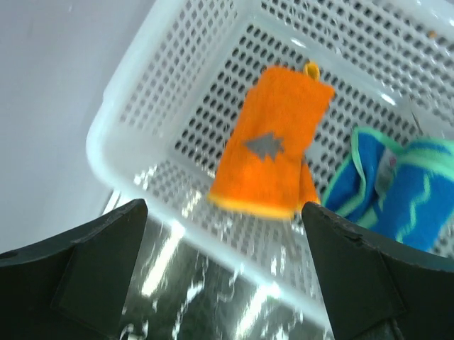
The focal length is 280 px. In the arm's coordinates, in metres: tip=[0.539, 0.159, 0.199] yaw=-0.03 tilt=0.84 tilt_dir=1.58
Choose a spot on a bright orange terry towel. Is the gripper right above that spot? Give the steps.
Bright orange terry towel: pixel (260, 175)
Spot straight below the gripper: (230, 190)
Gap right in the image ≈ 0.028 m
Gap up in the image ≈ 0.014 m
Image right, in the arm's axes = (cos(yaw), sin(yaw)) = (cos(-0.03), sin(-0.03)) = (1.000, -0.030)
Image up, in the arm's axes = (-sin(yaw), cos(yaw)) = (0.030, 1.000)
Move = gap right * image right + gap up * image up = 0.028 * (1.000, -0.030) + 0.014 * (0.030, 1.000) = (0.028, 0.013) m
New position = tip + move = (0.539, 0.159) + (0.028, 0.013) = (0.567, 0.172) m
Distance to move = sqrt(0.028^2 + 0.013^2) = 0.031 m
Lined up (within 0.02 m)? 0.031 >= 0.02, so no
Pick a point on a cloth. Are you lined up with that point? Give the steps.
Cloth: pixel (408, 212)
Spot straight below the gripper: (230, 190)
Gap right in the image ≈ 0.159 m
Gap up in the image ≈ -0.016 m
Image right, in the arm's axes = (cos(yaw), sin(yaw)) = (cos(-0.03), sin(-0.03)) = (1.000, -0.030)
Image up, in the arm's axes = (-sin(yaw), cos(yaw)) = (0.030, 1.000)
Move = gap right * image right + gap up * image up = 0.159 * (1.000, -0.030) + (-0.016) * (0.030, 1.000) = (0.159, -0.021) m
New position = tip + move = (0.539, 0.159) + (0.159, -0.021) = (0.698, 0.138) m
Distance to move = sqrt(0.159^2 + (-0.021)^2) = 0.160 m
Lined up (within 0.02 m)? 0.160 >= 0.02, so no
